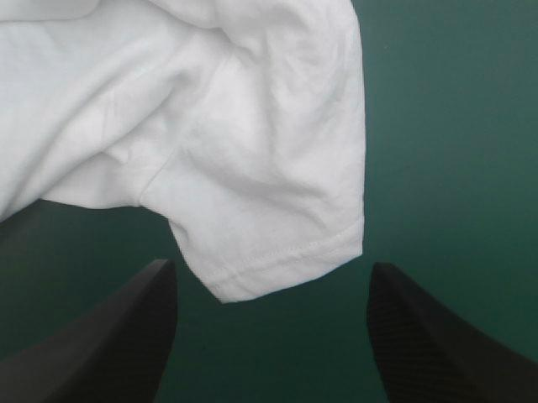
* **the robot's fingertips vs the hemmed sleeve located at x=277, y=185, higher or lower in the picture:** Lower.
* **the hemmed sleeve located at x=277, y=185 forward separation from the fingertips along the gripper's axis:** 8.7 cm.
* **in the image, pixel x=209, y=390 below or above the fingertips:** Below.
